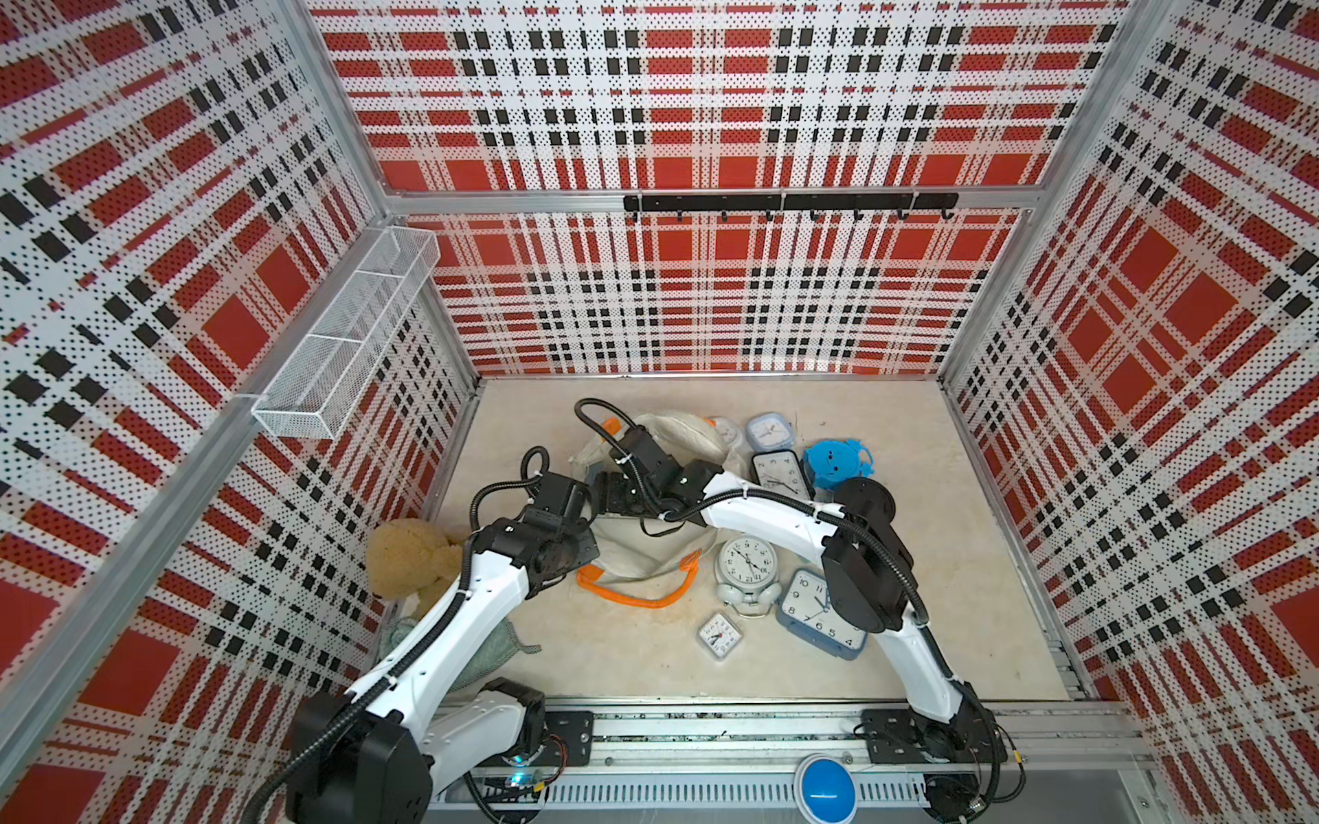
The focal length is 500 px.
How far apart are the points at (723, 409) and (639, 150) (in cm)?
54.1
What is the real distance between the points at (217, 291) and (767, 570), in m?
0.861
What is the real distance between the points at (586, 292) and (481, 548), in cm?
69.5
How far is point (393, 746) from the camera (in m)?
0.384
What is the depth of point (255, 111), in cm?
66.4
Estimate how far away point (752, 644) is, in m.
0.838
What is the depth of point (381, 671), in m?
0.434
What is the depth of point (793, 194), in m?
0.905
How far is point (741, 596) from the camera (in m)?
0.857
